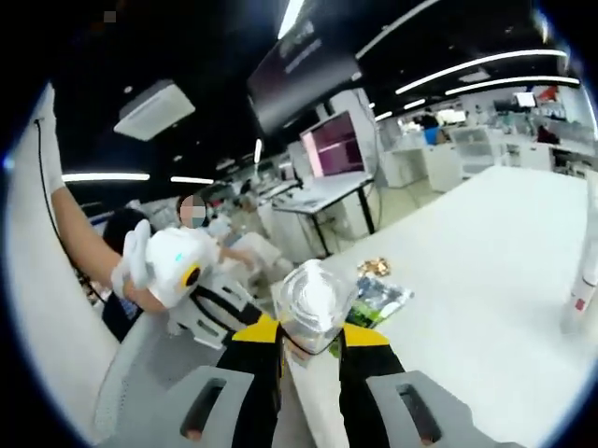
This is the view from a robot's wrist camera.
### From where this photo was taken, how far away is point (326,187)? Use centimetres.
Depth: 68.1cm.

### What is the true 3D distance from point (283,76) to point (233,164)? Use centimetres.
397.4cm or so.

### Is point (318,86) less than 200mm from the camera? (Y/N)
N

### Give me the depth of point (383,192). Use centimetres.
Around 348.0cm.

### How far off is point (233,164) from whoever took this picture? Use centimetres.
About 404.7cm from the camera.

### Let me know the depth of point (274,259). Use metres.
1.487m or so.

